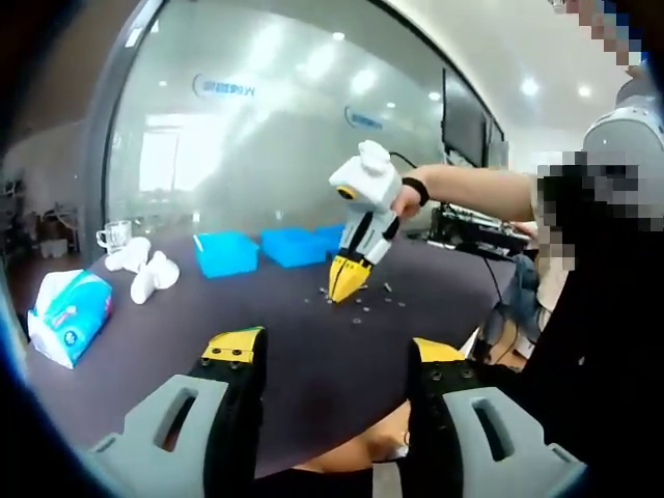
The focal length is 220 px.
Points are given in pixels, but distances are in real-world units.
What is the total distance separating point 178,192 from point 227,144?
0.227 metres

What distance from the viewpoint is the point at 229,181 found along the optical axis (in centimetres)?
65.9

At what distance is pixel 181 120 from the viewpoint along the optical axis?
49.3 centimetres

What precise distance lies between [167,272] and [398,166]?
1.157m

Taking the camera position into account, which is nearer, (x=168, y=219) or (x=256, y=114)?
(x=168, y=219)

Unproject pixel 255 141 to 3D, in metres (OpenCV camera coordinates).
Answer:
(-0.289, -0.347, 0.676)

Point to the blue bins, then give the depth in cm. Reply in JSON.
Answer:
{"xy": [228, 252], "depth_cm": 37.0}

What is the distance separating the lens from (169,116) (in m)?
0.462

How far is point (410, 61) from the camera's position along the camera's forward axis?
102.2 cm

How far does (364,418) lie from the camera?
0.435 ft

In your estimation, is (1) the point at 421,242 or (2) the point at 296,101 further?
(1) the point at 421,242

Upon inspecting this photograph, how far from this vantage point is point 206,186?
0.615 metres

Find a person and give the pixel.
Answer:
(591, 311)

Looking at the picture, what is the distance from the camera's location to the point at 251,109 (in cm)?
62.9

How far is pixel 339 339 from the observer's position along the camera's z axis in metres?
0.239

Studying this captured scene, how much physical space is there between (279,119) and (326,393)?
2.693 feet

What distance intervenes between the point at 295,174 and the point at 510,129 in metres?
3.303

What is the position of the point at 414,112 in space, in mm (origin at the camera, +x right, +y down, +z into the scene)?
(470, -794, 1137)

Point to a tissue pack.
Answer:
(67, 309)
